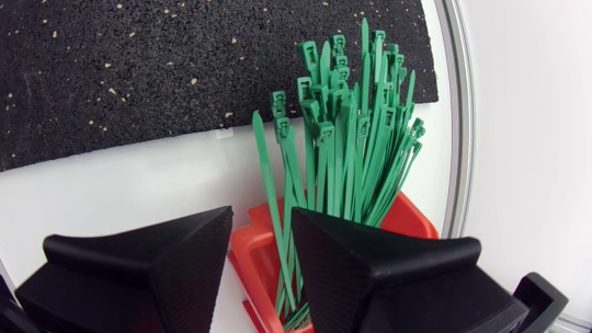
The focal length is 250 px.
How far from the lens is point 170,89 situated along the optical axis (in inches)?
6.29

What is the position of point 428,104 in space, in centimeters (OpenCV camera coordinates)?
(20.4, -8.9, 33.4)

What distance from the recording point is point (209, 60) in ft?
0.557

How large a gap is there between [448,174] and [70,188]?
53.8 centimetres

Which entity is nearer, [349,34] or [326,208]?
[326,208]

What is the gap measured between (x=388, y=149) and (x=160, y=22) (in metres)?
0.194

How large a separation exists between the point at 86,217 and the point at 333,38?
0.227 m

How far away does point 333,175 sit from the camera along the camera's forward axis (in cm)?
14.8

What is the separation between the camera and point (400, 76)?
0.497 feet

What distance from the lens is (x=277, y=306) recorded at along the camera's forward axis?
21.9 cm

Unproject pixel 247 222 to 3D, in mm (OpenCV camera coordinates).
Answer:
(-44, 52, 221)

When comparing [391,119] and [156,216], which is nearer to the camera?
[391,119]

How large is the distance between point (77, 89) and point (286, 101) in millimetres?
172

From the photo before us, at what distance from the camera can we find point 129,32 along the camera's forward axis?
0.134m

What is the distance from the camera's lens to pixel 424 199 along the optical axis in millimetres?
370

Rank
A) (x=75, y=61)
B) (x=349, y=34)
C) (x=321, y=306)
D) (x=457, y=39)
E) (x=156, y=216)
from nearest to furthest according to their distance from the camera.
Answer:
(x=321, y=306)
(x=75, y=61)
(x=156, y=216)
(x=349, y=34)
(x=457, y=39)

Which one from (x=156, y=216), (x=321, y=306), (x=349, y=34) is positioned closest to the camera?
(x=321, y=306)

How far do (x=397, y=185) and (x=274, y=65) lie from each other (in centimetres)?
14.2

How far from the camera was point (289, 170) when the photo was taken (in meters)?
0.140

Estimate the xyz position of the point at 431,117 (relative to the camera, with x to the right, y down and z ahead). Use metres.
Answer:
(0.213, -0.071, 0.343)

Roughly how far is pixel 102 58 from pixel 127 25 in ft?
0.104

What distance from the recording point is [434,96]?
0.315 m

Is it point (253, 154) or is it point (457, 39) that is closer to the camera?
point (253, 154)
